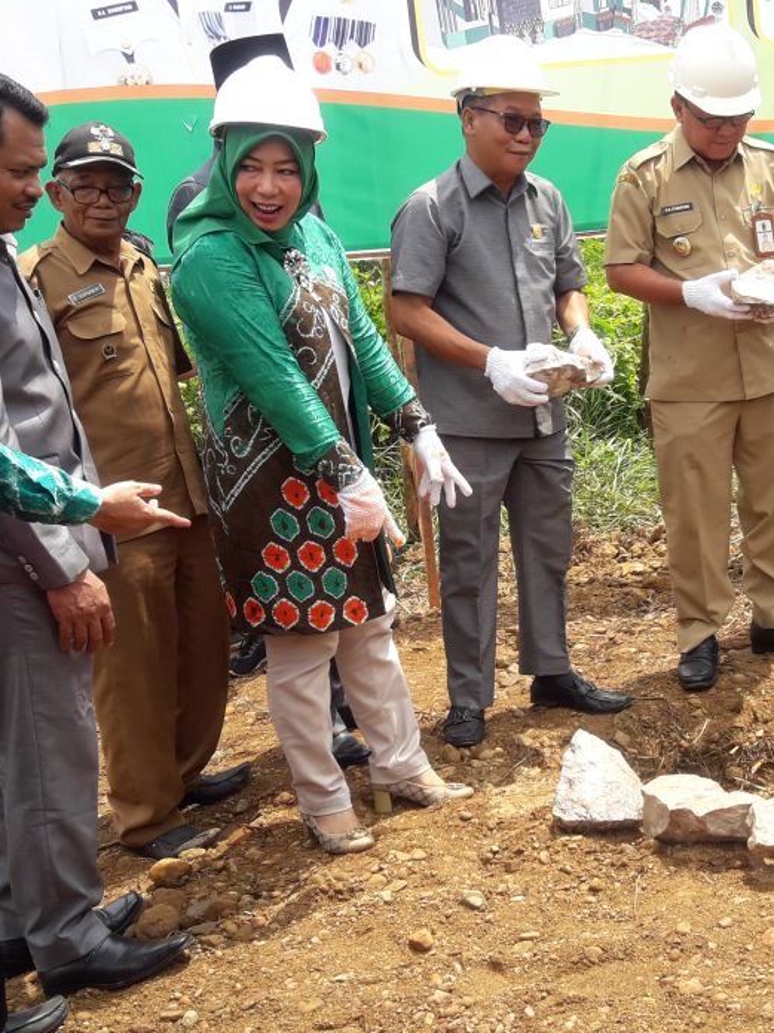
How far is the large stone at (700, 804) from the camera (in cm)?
315.0
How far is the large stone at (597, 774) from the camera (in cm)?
334.0
